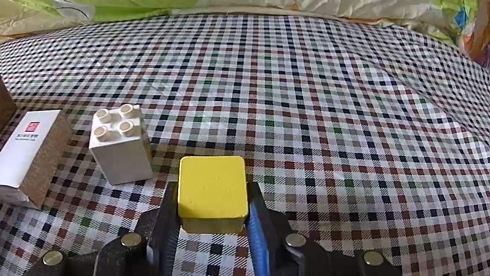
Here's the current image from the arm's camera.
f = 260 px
To look directly at the box at (19,177), should a person sharing the camera's viewpoint turn right or left?
left
The box at (19,177) should sit in the middle of the final image. Trimming is not allowed, only adding canvas: which side, right or left?
left
Does dragging the checked bed cover at (386,143) leftward take it away from the middle of the image?
no
